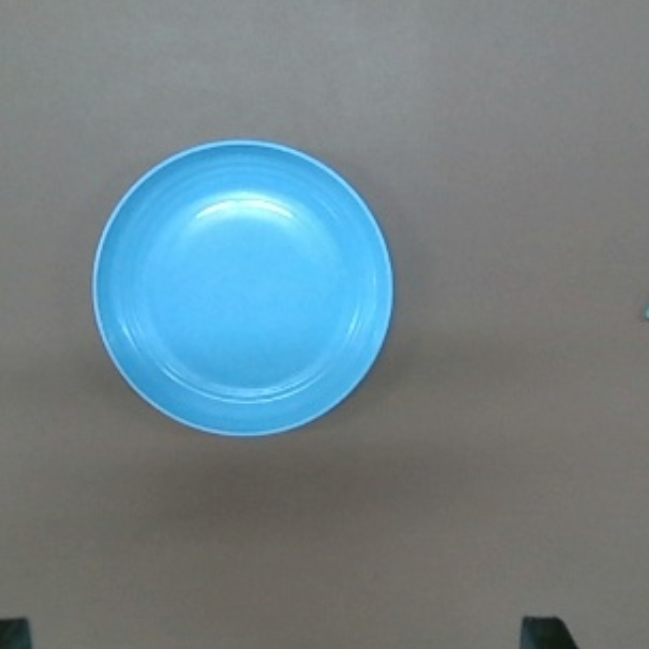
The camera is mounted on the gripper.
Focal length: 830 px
**Question:** Looking at the picture, what's the actual width of the blue plate?
**Answer:** 19.9 cm

